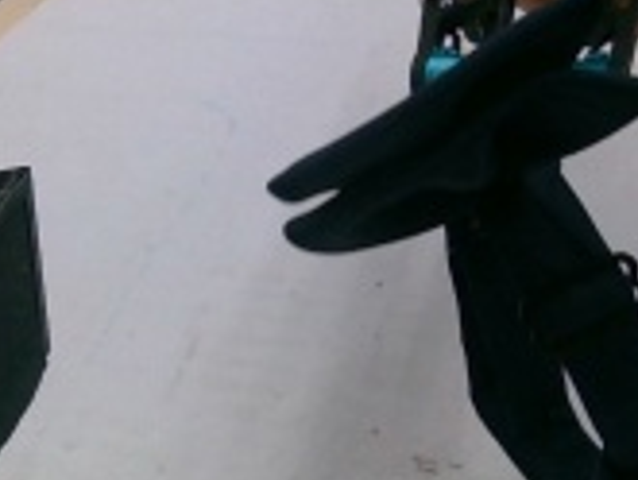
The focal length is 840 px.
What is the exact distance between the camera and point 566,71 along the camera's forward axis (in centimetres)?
11.1

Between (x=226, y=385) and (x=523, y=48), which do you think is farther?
(x=226, y=385)

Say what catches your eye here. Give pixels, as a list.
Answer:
- strap (589, 420)
- bow tie (496, 141)

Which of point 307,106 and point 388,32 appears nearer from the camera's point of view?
point 307,106

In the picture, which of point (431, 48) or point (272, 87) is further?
point (272, 87)

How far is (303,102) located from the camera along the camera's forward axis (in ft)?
1.465

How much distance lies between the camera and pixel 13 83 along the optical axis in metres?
0.496

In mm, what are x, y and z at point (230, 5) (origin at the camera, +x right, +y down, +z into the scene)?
(-58, -154, 538)

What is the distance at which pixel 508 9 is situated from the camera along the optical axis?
0.744ft

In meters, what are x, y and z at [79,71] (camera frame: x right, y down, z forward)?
(-0.145, -0.102, 0.498)

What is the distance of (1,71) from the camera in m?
0.507

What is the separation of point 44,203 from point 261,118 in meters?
0.118

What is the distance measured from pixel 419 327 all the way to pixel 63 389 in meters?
0.138

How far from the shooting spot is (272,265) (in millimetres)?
360

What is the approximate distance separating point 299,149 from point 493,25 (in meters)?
0.209

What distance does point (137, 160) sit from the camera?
0.424m

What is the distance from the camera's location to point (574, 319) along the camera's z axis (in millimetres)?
147

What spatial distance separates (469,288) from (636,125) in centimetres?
28.0
